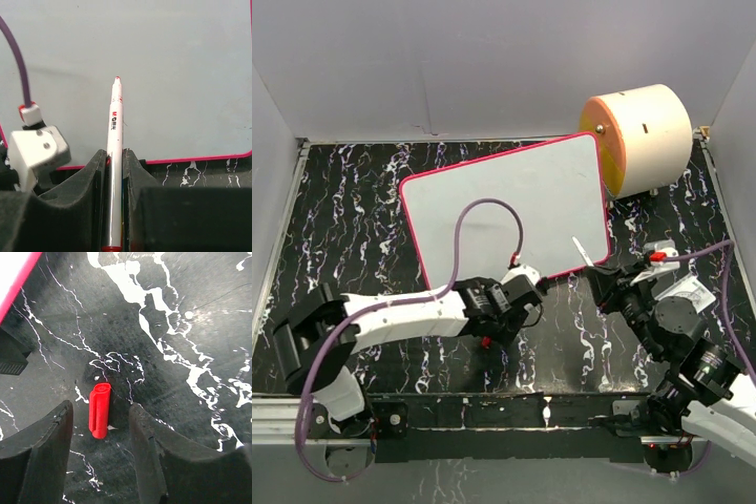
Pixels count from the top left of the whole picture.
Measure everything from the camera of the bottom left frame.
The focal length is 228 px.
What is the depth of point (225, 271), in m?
0.12
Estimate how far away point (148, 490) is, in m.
0.08
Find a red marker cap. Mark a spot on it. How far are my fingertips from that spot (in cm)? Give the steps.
Where the fingertips would meet: pixel (99, 407), depth ≈ 14.9 cm
Red marker cap: pixel (99, 410), depth ≈ 16.0 cm
Ahead = object depth − fingertip depth = 16.0 − 14.9 = 1.1 cm
Right of the fingertips ≈ 0.0 cm
Down from the fingertips ≈ 0.3 cm
Total distance = √(ahead² + right² + down²) = √(1.1² + 0.0² + 0.3²) = 1.1 cm
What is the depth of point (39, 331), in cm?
15.3
